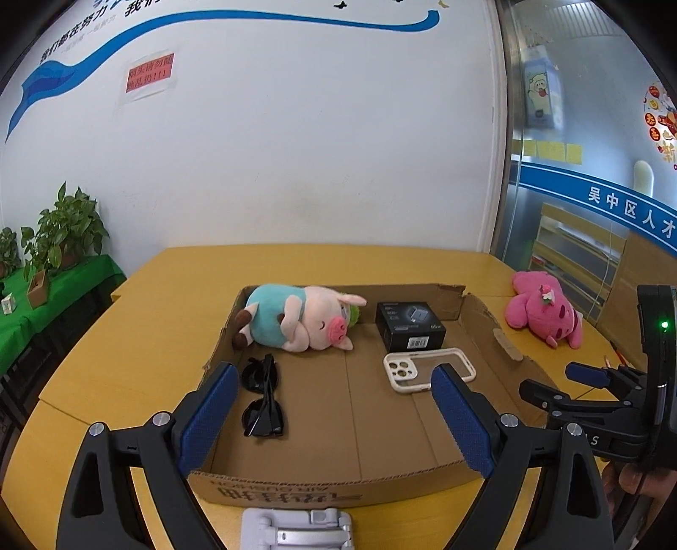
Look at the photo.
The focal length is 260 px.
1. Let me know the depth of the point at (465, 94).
0.699 m
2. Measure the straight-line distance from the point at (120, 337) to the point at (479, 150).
1.287 m
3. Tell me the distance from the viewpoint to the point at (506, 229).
0.943 m
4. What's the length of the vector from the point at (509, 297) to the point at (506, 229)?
0.485 m
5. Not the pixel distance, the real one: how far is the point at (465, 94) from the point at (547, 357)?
0.958 m
